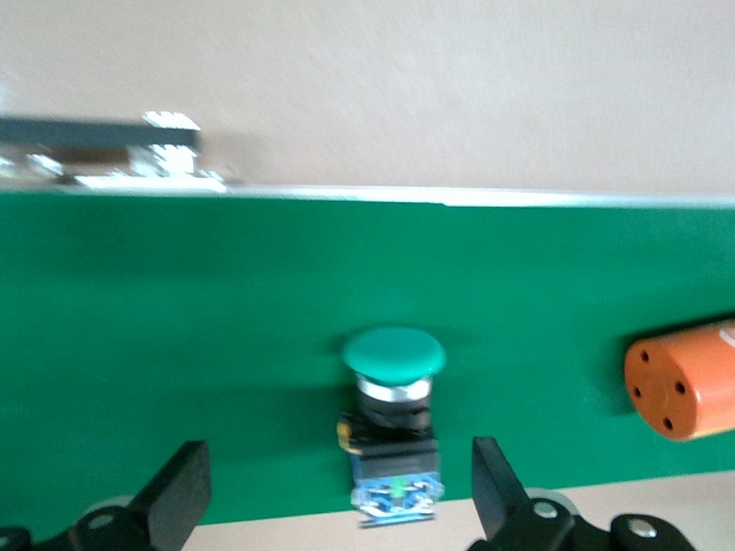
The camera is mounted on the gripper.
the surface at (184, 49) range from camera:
209mm
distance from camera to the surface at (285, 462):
198mm
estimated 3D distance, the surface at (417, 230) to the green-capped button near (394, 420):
82mm
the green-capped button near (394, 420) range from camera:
192mm
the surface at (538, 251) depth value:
193mm
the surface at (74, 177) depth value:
165mm
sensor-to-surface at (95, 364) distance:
176mm
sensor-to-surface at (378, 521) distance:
203mm
